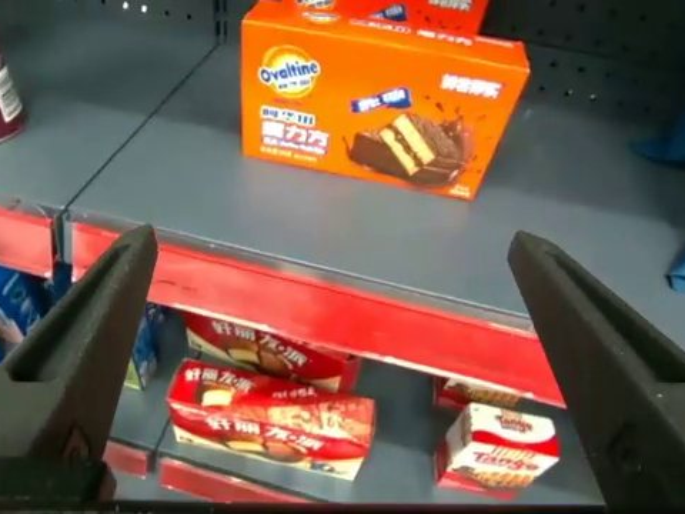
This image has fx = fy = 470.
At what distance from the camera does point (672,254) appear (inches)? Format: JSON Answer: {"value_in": 13.8}
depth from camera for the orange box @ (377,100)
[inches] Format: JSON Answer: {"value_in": 12.4}
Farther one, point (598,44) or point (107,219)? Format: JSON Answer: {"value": "point (598,44)"}
